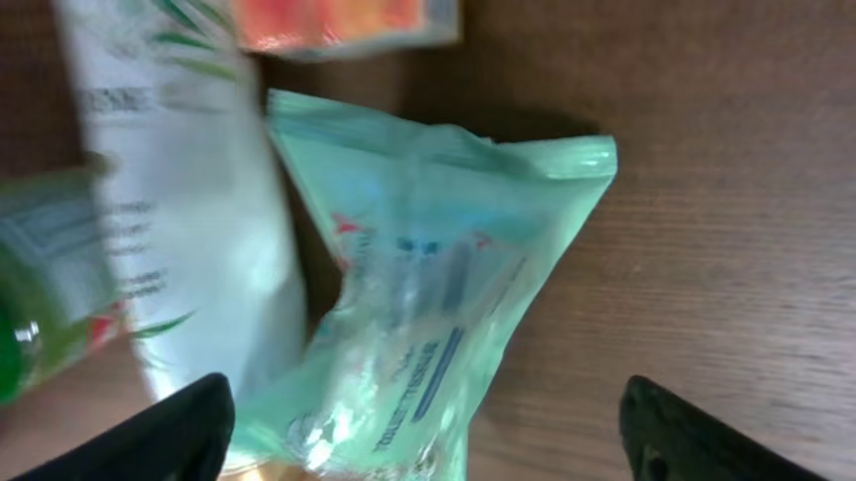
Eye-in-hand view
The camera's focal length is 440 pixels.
[request] Nudge the green-lidded jar a little leftward in the picture: are the packet at (450, 211) and the green-lidded jar then closer together or further apart?
[reply] further apart
[request] Splitting the image with a vertical line between the green-lidded jar and the packet at (450, 211), is the packet at (450, 211) in the left or right part?
[reply] right
[request] In a coordinate system for this image where y increases upward, would the packet at (450, 211) get a lower y value than the green-lidded jar?
[reply] no
